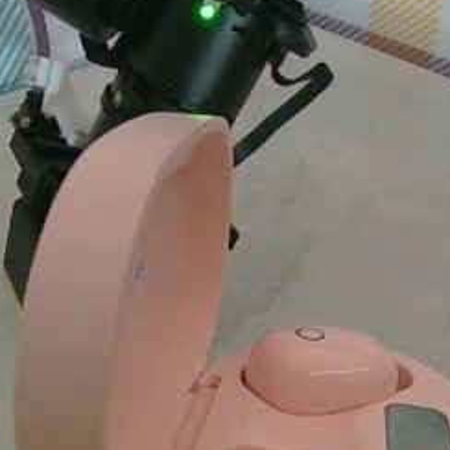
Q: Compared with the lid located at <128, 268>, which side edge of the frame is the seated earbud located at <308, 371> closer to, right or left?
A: Right.
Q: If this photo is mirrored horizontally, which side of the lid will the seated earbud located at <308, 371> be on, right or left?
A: Left.
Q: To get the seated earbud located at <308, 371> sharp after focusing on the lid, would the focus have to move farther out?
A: Yes.
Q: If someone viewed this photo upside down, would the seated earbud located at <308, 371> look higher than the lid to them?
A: Yes.
